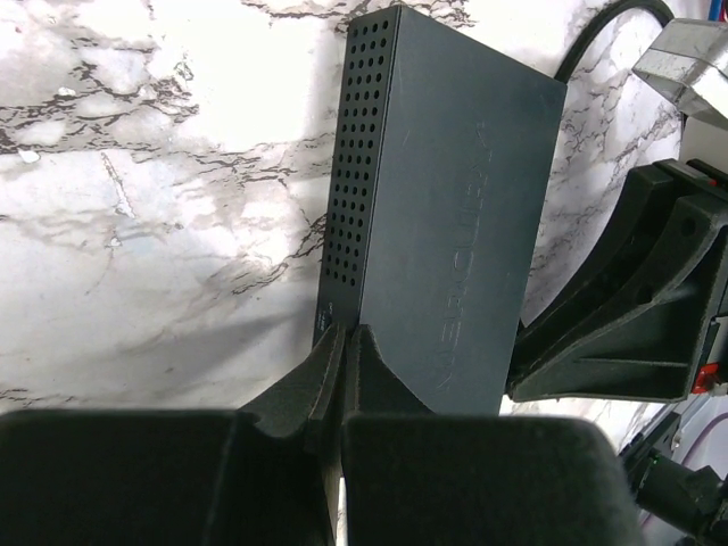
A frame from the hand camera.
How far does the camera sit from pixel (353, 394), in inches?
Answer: About 3.5 in.
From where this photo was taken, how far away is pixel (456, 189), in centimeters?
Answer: About 16.0 cm.
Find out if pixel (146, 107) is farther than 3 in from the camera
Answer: Yes.
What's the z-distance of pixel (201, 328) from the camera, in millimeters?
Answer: About 142 mm.
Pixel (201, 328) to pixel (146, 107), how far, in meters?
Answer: About 0.066 m.
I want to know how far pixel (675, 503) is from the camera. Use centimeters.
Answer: About 44.2 cm.
